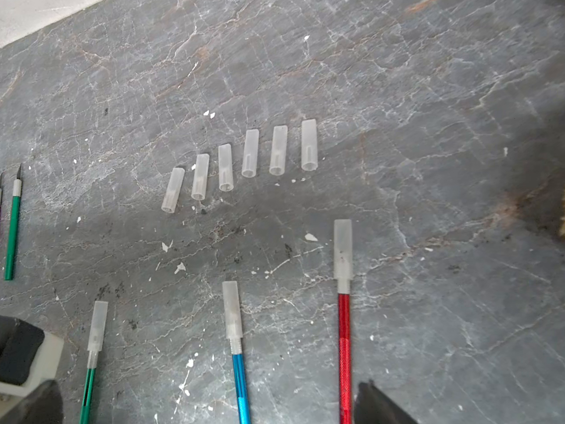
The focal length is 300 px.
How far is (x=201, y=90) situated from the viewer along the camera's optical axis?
0.968 feet

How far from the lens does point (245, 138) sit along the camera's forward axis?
0.889 ft

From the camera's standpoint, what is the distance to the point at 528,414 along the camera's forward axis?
0.642ft

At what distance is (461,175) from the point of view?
23.9 centimetres

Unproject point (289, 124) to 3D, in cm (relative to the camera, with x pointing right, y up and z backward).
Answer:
(0.3, 7.1, -27.0)

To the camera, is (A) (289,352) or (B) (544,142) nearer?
(A) (289,352)

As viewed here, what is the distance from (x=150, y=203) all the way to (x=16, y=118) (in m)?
0.260

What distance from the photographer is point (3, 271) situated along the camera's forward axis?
0.264 metres

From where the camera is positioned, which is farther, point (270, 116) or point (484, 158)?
point (270, 116)

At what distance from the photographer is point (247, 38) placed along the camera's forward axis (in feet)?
0.999

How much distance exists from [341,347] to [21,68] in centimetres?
51.7

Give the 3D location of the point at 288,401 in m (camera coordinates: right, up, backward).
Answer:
(0.003, -0.122, -0.205)

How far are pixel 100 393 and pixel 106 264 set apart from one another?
0.105 metres

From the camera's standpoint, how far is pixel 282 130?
0.261 m

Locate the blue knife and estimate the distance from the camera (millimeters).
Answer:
(243,409), 200 millimeters

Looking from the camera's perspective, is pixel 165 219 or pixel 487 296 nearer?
pixel 487 296

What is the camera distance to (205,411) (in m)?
0.207

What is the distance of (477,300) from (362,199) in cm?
8.9

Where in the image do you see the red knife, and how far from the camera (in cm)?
(344, 365), 20.7 cm
